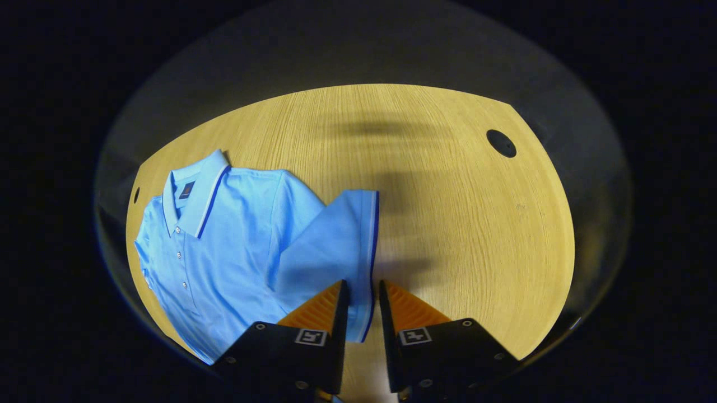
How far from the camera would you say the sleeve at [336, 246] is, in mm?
approx. 140 millimeters
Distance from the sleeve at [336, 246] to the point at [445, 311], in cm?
approx. 11.8 centimeters
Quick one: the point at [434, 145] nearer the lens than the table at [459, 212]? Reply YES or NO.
NO
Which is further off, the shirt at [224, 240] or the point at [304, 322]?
the shirt at [224, 240]
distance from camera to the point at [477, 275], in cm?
approx. 12.7 centimeters
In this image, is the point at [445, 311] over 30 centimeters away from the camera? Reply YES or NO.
NO
